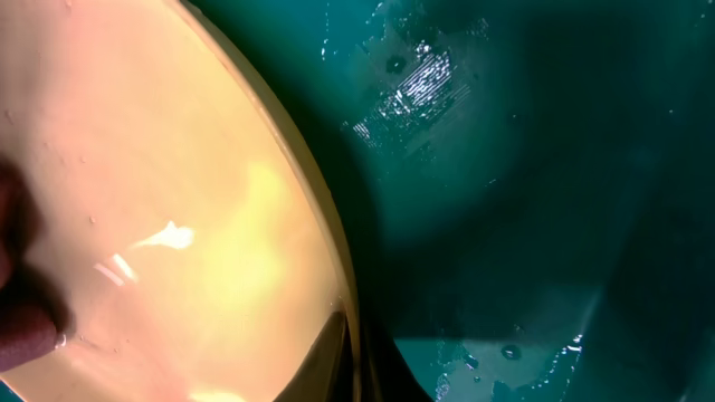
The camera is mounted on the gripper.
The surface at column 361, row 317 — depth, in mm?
The depth of the surface at column 361, row 317 is 90 mm.
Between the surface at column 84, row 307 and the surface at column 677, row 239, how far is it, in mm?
The direct distance between the surface at column 677, row 239 and the surface at column 84, row 307 works out to 182 mm.
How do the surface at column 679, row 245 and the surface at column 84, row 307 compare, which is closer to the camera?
Looking at the surface at column 679, row 245 and the surface at column 84, row 307, the camera sits closer to the surface at column 679, row 245.
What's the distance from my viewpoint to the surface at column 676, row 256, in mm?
The distance from the camera to the surface at column 676, row 256 comes out to 71 mm.
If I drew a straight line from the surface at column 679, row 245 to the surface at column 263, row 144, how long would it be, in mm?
The straight-line distance between the surface at column 679, row 245 and the surface at column 263, row 144 is 90 mm.
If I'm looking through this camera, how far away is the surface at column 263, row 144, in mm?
The image puts the surface at column 263, row 144 at a depth of 86 mm.
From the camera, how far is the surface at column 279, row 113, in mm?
The depth of the surface at column 279, row 113 is 82 mm.
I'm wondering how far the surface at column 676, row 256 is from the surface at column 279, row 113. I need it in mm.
The surface at column 279, row 113 and the surface at column 676, row 256 sit about 87 mm from each other.
